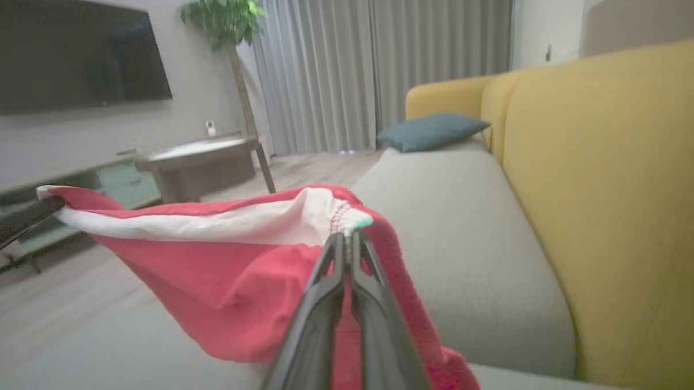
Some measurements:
The plant near (223, 11) is more remote from the camera than the teal cushion near (431, 131) by 1.4 m.
The distance from the camera to the TV near (68, 52) is 1.9 m.
The vector from the teal cushion near (431, 131) to the plant near (223, 11) has a length of 2.7 m.
The distance from the camera to the yellow backrest near (610, 190) is 0.4 m.
Depth comparison of the point at (286, 62) and the point at (436, 200): the farther is the point at (286, 62).
As far as I can tell, the point at (339, 102) is 3.7 m from the camera.
